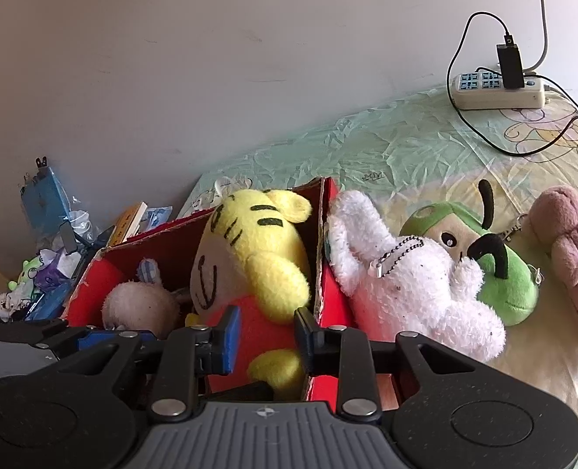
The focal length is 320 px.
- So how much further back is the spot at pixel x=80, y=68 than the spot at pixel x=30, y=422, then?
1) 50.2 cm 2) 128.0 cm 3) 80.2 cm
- 1
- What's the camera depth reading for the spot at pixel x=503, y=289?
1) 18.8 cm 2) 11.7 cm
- 1
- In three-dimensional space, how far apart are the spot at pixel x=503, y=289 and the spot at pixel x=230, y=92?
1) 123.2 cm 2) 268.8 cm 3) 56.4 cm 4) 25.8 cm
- 3
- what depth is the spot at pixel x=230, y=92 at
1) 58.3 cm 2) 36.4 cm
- 1
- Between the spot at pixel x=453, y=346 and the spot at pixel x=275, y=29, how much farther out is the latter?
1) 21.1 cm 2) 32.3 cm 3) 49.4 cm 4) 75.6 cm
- 2
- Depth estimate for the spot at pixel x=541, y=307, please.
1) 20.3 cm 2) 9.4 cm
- 1
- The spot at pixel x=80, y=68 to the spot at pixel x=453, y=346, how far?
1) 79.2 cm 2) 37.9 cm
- 1
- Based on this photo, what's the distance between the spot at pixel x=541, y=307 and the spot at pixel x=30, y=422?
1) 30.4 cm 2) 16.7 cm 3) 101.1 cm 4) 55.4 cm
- 1
